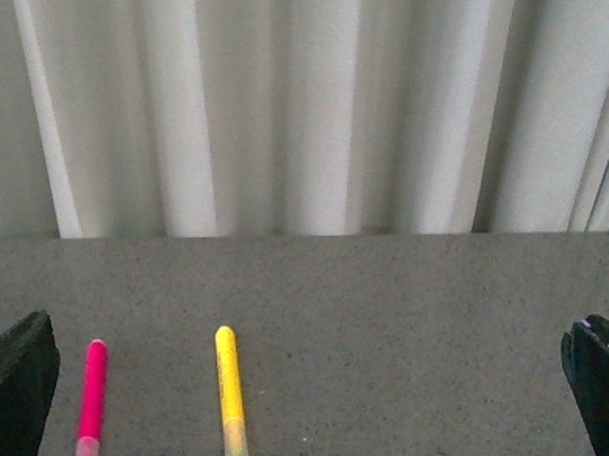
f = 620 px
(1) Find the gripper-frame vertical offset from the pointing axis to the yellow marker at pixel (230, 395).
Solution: Nudge it 28.5 cm down.
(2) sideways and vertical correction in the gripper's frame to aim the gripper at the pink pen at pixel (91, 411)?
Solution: It's 12.2 cm left and 28.5 cm down in the gripper's frame.
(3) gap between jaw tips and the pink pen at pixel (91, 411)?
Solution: roughly 38.5 cm
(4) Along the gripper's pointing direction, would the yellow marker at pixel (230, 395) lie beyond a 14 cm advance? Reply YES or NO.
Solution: YES
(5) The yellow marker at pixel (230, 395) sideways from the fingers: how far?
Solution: About 2.4 cm left.
